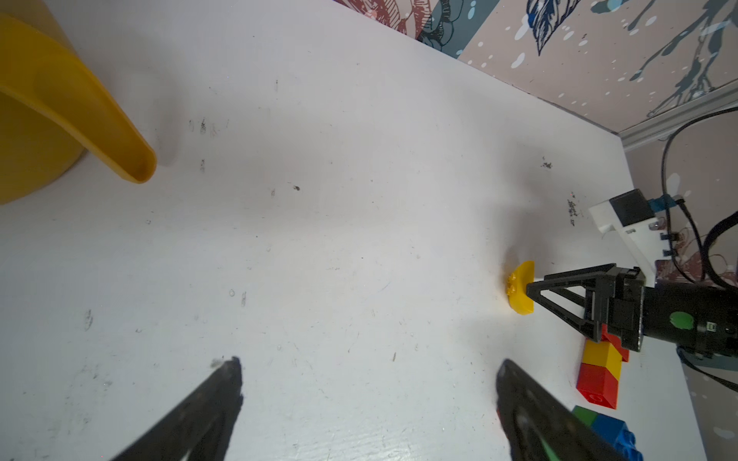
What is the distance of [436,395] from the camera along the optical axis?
281 millimetres

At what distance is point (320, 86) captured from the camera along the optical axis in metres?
0.306

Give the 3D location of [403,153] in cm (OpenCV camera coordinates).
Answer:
(4.7, -8.8, 33.7)

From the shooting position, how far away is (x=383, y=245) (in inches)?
11.56

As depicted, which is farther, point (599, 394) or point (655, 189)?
point (655, 189)

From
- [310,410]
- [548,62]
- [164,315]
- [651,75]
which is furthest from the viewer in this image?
[651,75]

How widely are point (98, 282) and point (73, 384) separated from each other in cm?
6.2

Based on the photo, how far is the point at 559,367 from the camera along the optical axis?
0.372 meters

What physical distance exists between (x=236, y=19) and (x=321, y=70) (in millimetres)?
99

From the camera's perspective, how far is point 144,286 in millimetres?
198

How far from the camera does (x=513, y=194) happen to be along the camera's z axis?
16.35 inches

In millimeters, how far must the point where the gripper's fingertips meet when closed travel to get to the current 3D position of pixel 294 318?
160

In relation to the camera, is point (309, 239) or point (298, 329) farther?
point (309, 239)

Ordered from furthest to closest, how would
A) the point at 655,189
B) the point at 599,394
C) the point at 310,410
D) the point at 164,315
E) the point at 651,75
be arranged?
the point at 655,189 > the point at 651,75 > the point at 599,394 > the point at 310,410 > the point at 164,315

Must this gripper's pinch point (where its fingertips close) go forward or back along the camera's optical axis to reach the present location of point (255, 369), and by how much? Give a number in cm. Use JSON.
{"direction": "forward", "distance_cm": 12.1}

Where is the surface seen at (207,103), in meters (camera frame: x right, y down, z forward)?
(-0.153, -0.109, 0.248)

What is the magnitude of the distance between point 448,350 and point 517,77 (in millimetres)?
500

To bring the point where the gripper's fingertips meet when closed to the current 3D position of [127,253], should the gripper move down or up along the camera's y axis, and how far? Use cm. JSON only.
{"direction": "up", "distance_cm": 3.0}

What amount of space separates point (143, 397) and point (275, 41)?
334 mm

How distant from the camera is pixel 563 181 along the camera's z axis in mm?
490

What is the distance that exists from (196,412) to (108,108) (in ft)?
0.534

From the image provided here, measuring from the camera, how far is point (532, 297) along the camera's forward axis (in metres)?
0.320

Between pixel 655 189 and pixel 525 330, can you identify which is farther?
pixel 655 189

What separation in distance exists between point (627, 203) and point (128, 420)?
0.471m

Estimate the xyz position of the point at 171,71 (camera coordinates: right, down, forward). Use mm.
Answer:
(-182, -134, 240)

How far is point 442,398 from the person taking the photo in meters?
0.282

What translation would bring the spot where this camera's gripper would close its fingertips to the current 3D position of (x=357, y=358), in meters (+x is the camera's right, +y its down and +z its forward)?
(-0.009, 0.071, 0.158)
